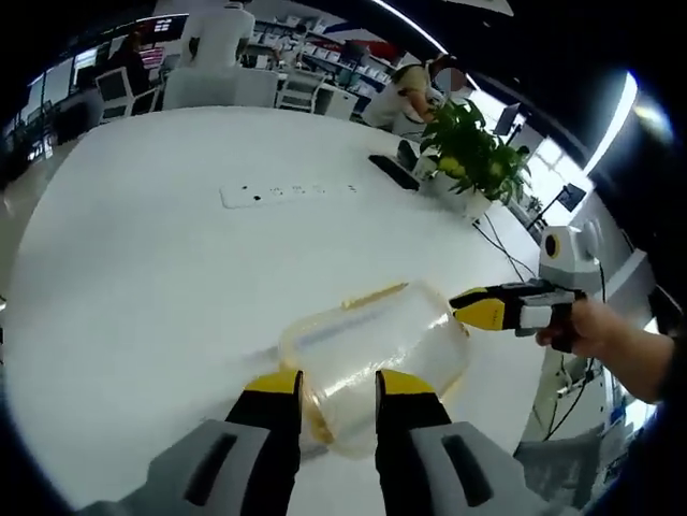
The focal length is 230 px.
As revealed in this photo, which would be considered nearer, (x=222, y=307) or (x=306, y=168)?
(x=222, y=307)

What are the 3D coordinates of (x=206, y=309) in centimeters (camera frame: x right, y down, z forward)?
(-13.1, 4.2, 19.5)

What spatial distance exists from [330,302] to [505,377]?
0.33 metres

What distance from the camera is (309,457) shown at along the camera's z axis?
0.14 metres

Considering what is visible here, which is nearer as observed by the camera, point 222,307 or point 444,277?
point 222,307

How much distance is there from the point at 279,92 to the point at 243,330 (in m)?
3.03

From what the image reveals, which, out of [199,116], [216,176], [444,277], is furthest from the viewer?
[199,116]

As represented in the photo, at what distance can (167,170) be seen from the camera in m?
0.29

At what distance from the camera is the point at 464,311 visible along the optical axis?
17.9cm

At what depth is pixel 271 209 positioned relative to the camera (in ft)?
1.05

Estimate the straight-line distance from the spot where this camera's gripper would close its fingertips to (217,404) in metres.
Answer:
0.12

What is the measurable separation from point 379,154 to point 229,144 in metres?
0.49

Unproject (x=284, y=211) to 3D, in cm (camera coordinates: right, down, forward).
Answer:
(-8.2, -8.3, 32.8)

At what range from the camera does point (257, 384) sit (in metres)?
0.09

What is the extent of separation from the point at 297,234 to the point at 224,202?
121 millimetres

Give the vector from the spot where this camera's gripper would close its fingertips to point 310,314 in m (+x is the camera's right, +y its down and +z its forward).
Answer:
(-0.028, 0.000, 0.115)

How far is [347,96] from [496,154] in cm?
292.0

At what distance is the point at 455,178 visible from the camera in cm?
52.6

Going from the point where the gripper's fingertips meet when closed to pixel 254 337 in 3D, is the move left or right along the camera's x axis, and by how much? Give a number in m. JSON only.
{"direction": "left", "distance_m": 0.078}

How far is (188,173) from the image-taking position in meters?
0.30

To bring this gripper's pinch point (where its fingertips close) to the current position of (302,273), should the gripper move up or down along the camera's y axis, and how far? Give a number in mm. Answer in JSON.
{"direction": "up", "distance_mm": 42}

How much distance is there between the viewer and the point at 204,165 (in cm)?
33.1

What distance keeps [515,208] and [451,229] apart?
3.36m

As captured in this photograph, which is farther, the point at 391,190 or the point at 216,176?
the point at 391,190

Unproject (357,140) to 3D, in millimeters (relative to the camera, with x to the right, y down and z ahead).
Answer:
(66, -452, 724)

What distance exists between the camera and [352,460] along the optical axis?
0.15 metres

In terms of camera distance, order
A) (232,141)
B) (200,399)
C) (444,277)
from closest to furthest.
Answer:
(200,399) < (444,277) < (232,141)
